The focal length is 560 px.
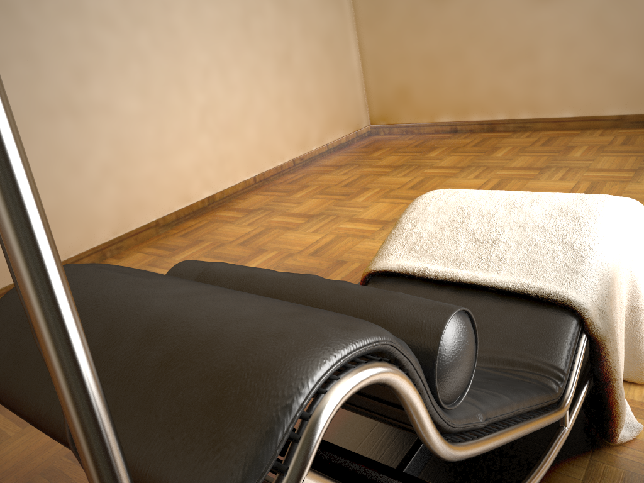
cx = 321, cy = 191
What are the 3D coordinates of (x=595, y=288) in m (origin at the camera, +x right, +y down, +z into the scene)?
(0.62, 0.22, 1.25)

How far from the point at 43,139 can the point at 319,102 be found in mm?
2397

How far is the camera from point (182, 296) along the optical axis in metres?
0.66

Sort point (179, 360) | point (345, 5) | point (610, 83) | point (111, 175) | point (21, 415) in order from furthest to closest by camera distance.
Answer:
point (345, 5) > point (610, 83) > point (111, 175) > point (21, 415) > point (179, 360)

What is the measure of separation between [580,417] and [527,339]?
41cm

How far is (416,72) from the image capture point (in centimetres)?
495

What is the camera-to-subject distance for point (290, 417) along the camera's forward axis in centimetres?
45

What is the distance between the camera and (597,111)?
4.17m

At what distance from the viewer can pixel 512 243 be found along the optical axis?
1.42 m

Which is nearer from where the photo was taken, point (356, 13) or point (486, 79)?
point (486, 79)

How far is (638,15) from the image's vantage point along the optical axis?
150 inches

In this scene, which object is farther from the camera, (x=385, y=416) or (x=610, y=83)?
(x=610, y=83)

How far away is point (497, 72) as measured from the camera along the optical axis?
4.52 m

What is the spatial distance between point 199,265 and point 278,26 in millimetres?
3649

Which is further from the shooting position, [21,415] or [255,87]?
[255,87]

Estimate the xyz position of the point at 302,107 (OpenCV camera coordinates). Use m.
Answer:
(-0.16, -0.70, 4.62)

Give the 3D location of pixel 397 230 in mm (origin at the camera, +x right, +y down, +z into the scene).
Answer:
(222, 115, 1644)

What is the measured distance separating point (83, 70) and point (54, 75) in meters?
0.17

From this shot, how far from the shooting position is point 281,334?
531 millimetres

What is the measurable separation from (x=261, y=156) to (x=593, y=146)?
7.72 ft

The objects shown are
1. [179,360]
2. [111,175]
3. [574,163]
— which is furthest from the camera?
[574,163]

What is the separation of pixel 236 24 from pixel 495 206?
2.94 metres

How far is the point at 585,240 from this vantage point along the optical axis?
1344 mm
